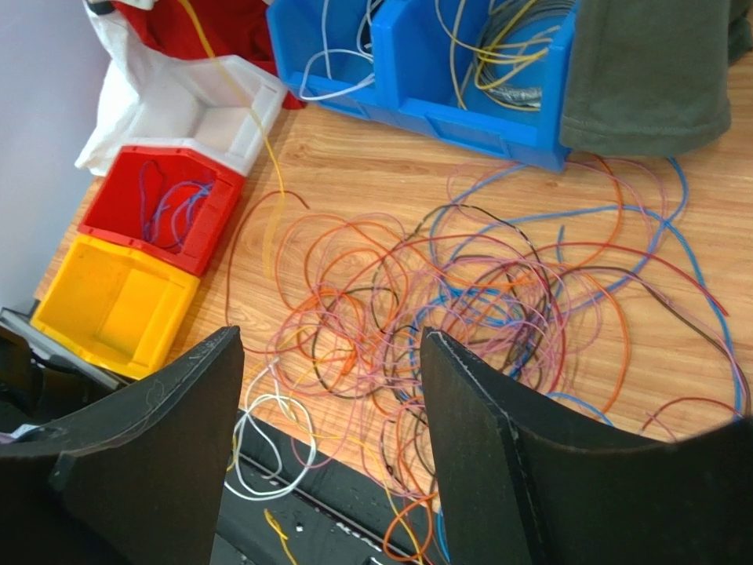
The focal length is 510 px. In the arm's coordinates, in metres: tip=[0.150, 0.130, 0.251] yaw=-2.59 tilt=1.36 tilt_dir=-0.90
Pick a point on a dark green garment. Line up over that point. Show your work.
Dark green garment: pixel (656, 48)
Spot straight below the gripper: (514, 442)
Gap right in the picture ≈ 0.125 m
Gap up in the picture ≈ 0.171 m
Picture right, in the arm's axes = (cos(yaw), sin(yaw)) = (cos(-2.59), sin(-2.59)) = (-0.852, -0.524)
Picture up, in the arm's axes = (-sin(yaw), cos(yaw)) = (0.524, -0.852)
Move = gap right * picture right + gap up * picture up = 0.125 * (-0.852, -0.524) + 0.171 * (0.524, -0.852) = (-0.017, -0.211) m
Goal = tip + move = (0.150, 0.130) + (-0.017, -0.211) = (0.133, -0.081) m
Distance to move = sqrt((-0.017)^2 + (-0.211)^2) = 0.212 m
Lined up already (within 0.02 m)? 0.212 >= 0.02, so no
